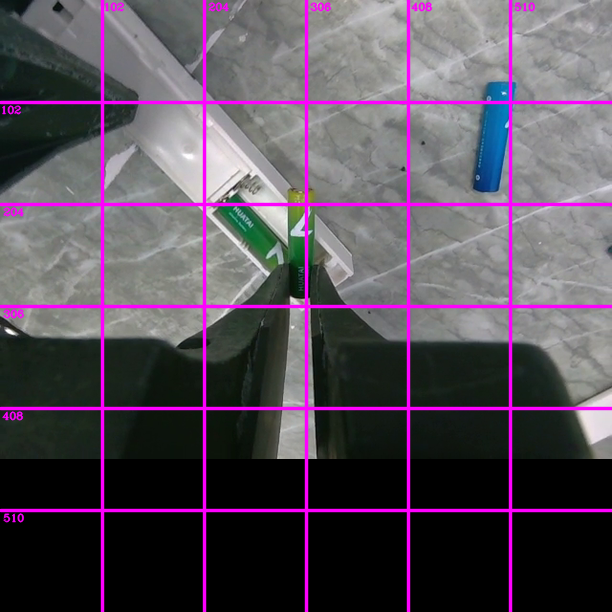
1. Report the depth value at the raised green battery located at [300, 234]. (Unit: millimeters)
140
